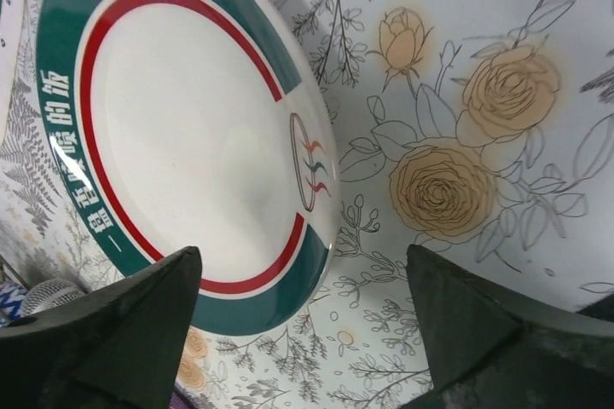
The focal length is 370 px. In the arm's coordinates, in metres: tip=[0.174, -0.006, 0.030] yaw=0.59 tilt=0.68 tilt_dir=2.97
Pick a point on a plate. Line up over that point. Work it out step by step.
Plate: pixel (188, 125)
Spot straight below the gripper: (334, 226)
Error right in the image ≈ -0.087 m
Error up in the image ≈ 0.039 m
Image right, in the arm's axes = (cos(yaw), sin(yaw)) = (cos(0.59), sin(0.59)) = (0.831, 0.556)
Image up, in the arm's axes = (-sin(yaw), cos(yaw)) = (-0.556, 0.831)
Move = error right × image right + error up × image up = -0.087 × (0.831, 0.556) + 0.039 × (-0.556, 0.831) = (-0.094, -0.016) m
Target = tip + move = (0.174, -0.006) + (-0.094, -0.016) = (0.080, -0.022) m
Distance to move = √((-0.094)² + (-0.016)²) = 0.095 m
Lined up before the move (within 0.02 m)? 0.095 ≥ 0.02, so no
